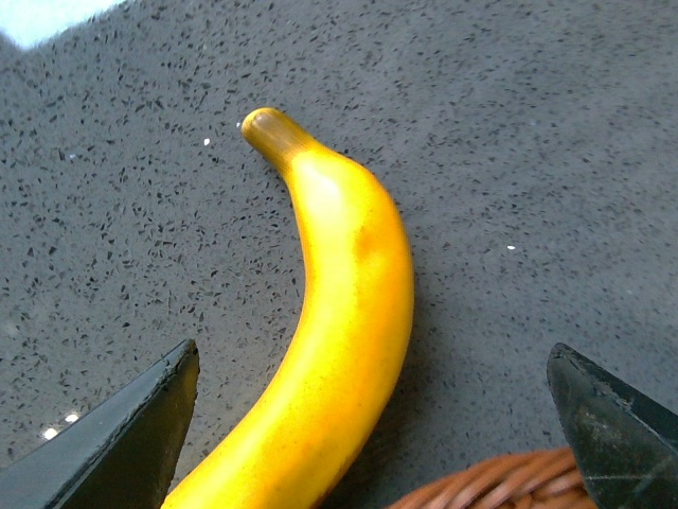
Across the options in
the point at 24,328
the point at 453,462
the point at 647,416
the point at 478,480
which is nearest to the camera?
the point at 647,416

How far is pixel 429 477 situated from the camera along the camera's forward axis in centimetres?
17.4

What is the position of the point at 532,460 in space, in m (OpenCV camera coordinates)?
(0.055, 0.057, 0.119)

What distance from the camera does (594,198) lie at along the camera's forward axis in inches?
7.62

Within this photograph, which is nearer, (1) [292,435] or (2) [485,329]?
(1) [292,435]

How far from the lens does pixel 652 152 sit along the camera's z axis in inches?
7.84

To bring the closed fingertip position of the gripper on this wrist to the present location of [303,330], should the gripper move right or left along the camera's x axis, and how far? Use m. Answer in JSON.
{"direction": "left", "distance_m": 0.020}

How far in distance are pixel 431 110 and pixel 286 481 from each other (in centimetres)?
15.4

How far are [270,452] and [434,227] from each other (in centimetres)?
10.9

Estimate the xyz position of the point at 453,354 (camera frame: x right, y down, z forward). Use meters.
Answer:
(0.049, 0.041, 0.179)

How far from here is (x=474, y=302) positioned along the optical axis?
18.2cm

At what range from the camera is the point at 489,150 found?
7.33 inches

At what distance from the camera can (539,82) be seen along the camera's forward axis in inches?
7.51

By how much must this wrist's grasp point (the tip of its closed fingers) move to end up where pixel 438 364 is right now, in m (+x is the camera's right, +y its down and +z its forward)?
(0.034, 0.022, 0.078)

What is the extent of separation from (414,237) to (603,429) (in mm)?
109

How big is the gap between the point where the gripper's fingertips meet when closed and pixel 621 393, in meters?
0.051

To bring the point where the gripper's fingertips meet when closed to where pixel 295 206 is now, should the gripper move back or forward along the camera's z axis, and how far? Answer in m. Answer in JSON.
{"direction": "forward", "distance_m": 0.053}

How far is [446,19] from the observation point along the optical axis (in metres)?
0.184

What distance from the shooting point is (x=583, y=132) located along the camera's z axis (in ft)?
0.635

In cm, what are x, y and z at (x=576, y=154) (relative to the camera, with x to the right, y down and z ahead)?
(11.0, -4.8, 19.3)

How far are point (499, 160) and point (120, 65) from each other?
0.161 meters

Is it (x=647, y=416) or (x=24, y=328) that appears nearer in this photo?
(x=647, y=416)

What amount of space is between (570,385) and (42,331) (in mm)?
174

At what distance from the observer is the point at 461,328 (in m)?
0.181

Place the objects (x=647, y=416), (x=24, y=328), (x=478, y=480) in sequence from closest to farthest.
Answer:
1. (x=647, y=416)
2. (x=478, y=480)
3. (x=24, y=328)

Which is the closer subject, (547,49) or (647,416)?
(647,416)

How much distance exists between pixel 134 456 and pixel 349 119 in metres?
0.145
